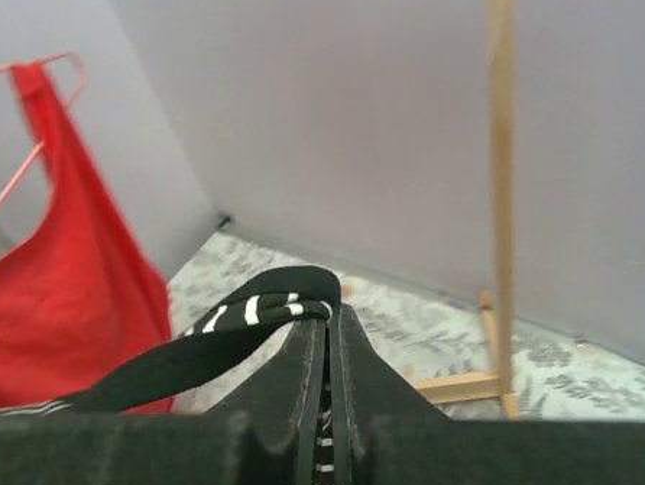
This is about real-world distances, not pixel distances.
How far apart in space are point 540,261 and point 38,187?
0.632 m

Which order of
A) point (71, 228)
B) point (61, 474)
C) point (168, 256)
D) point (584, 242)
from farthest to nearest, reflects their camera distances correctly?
1. point (168, 256)
2. point (584, 242)
3. point (71, 228)
4. point (61, 474)

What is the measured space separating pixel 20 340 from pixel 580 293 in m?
0.560

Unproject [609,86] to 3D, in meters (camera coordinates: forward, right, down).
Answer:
(0.463, 0.238, -0.129)

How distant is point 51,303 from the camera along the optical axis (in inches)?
18.58

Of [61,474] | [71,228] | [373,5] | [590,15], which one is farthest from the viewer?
[373,5]

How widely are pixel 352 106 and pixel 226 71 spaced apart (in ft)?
0.618

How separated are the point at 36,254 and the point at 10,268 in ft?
0.087

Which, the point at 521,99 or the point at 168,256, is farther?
the point at 168,256

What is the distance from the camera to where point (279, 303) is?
0.138 meters

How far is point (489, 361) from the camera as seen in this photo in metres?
0.674

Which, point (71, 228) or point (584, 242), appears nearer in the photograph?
point (71, 228)

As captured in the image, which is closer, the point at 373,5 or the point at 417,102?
the point at 373,5

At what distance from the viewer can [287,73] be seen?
26.47 inches

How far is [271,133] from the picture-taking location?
0.766 meters

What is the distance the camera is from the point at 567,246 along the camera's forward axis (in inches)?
23.64

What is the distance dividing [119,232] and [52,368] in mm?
148

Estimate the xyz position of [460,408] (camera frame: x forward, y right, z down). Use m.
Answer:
(0.641, 0.157, 0.189)

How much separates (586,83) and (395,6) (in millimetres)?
186

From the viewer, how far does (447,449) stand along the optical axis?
1.29 inches

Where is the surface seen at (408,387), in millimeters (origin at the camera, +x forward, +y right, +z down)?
(90, 14, 23)

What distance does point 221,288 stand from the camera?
34.25 inches

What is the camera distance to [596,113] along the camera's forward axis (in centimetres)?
48.4
